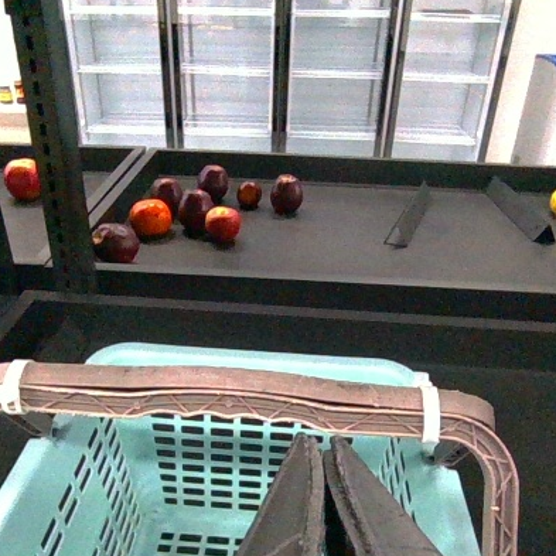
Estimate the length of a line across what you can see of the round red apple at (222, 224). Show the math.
Physical span ≈ 7.5 cm
Edges: (222, 207), (222, 242)
Span in pixels = 242 - 207 = 35 px
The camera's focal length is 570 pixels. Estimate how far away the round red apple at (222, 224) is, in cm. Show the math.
Depth = focal length × physical span / span in pixels = 570 × 7.5 / 35 = 122.1 cm
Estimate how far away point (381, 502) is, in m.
0.078
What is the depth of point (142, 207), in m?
1.189
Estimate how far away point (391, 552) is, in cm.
6.9
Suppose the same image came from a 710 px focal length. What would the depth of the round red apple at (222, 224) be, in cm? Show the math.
Depth = focal length × physical span / span in pixels = 710 × 7.5 / 35 = 152.1 cm
